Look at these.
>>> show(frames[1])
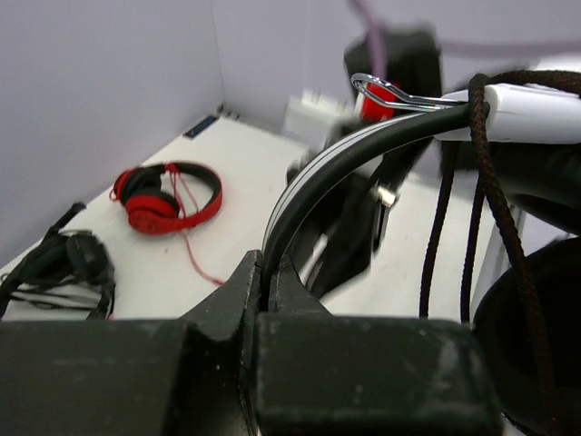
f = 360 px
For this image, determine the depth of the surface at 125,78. About 67.1 centimetres from the camera.
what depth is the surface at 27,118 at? I'd estimate 55.2 centimetres.
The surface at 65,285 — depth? Around 56.4 centimetres.
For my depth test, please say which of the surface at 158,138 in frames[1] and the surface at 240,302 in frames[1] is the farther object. the surface at 158,138 in frames[1]
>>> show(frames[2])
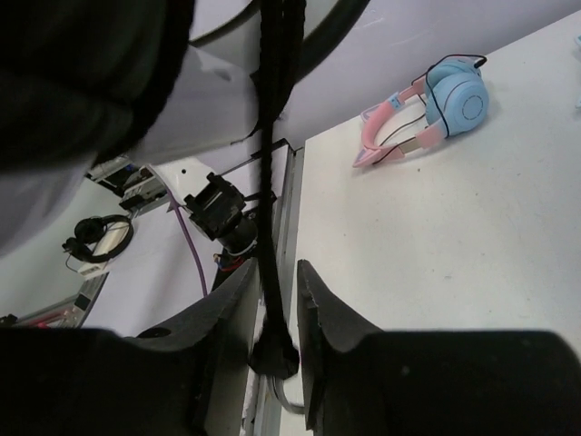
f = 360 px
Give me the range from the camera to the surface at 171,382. Estimated at 4.1 centimetres.
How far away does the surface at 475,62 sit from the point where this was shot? Approximately 52.5 centimetres.
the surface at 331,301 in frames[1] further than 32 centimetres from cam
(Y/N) Y
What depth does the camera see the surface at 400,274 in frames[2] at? 42.3 centimetres or so.
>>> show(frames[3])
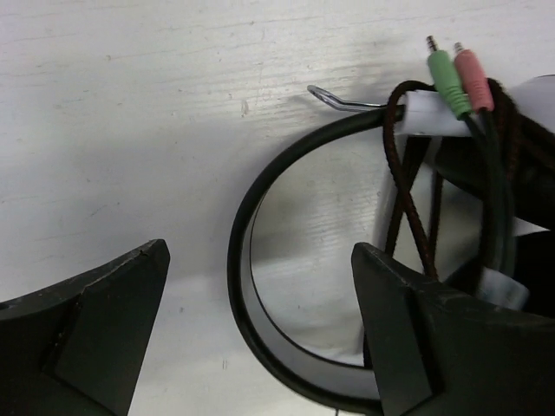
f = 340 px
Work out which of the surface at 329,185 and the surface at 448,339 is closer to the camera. The surface at 448,339.
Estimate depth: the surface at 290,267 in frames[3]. It's about 20.4 centimetres away.
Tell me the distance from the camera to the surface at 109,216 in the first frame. It's 67.7 centimetres away.
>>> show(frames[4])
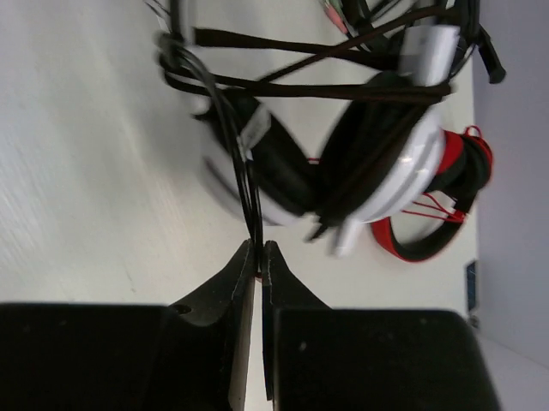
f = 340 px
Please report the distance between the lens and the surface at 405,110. It's 18.1 centimetres away.
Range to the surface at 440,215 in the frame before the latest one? I'd say 21.0 centimetres.
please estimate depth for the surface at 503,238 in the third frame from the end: That's 38.3 centimetres.
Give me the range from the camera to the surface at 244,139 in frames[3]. Approximately 18.6 centimetres.
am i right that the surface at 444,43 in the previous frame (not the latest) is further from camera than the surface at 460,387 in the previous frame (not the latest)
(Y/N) Y
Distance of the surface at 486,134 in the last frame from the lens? That's 52.3 centimetres.
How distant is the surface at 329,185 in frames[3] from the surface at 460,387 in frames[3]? Roughly 13.9 centimetres in a straight line.
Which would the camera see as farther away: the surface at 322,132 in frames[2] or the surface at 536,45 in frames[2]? The surface at 322,132 in frames[2], by depth.
